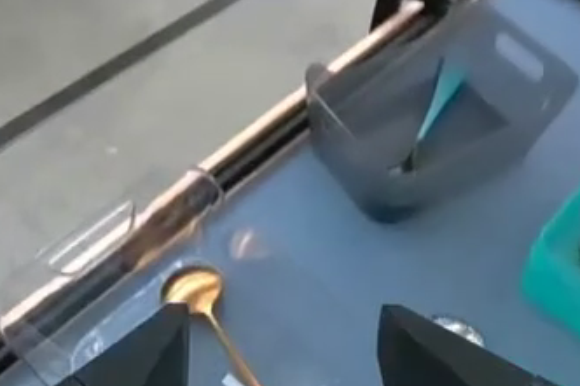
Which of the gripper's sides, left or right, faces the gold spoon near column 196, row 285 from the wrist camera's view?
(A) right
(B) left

(B)

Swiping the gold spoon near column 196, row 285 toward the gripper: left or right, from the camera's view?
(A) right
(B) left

(A)

